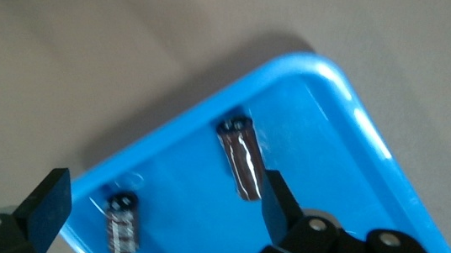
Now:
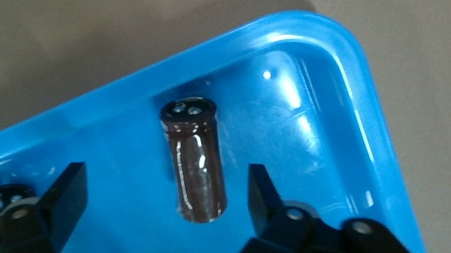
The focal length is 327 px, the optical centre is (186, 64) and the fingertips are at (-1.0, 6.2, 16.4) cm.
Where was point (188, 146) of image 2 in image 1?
[238, 149]
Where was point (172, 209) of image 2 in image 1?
[232, 195]
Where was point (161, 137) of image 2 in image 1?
[219, 145]
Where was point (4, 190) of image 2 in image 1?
[116, 196]
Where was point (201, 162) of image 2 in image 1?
[248, 159]
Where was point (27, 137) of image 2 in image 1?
[126, 160]
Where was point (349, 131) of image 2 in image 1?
[353, 134]
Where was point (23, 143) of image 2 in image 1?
[124, 164]
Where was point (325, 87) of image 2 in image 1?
[328, 101]
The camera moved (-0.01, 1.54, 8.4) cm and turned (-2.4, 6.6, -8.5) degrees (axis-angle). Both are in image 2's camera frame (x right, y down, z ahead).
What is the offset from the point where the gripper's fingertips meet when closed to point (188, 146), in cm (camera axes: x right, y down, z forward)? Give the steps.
Same point in image 1: (238, 149)
Lens distortion: small
Without the rotation = (238, 149) rotated by (2.4, -6.6, 8.5) degrees = (188, 138)
Parallax in y = 138 - 146 = -8 px, too small to triangulate
Depth ≈ 16.1 cm
Right of the camera = (x - centre x) · depth / focal length = (188 - 186) · 16.1 / 327 = 0.1 cm
Down from the camera = (y - centre y) · depth / focal length = (146 - 64) · 16.1 / 327 = 4.0 cm
Offset = (right, down, depth) - fingertips = (0.1, 4.0, 16.1) - (-1.0, 6.2, 16.4) = (1.1, -2.2, -0.3) cm
Between the fingers? no
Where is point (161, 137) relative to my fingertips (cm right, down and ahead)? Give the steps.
Same point in image 1: (219, 145)
Lens distortion: small
Without the rotation = (219, 145) rotated by (2.4, -6.6, 8.5) degrees = (170, 132)
Parallax in x = 170 - 161 = 9 px, too small to triangulate
Depth ≈ 19.0 cm
Right of the camera = (x - centre x) · depth / focal length = (161 - 186) · 19.0 / 327 = -1.5 cm
Down from the camera = (y - centre y) · depth / focal length = (137 - 64) · 19.0 / 327 = 4.2 cm
Offset = (right, down, depth) - fingertips = (-1.5, 4.2, 19.0) - (-1.0, 6.2, 16.4) = (-0.5, -2.0, 2.6) cm
Between the fingers? no
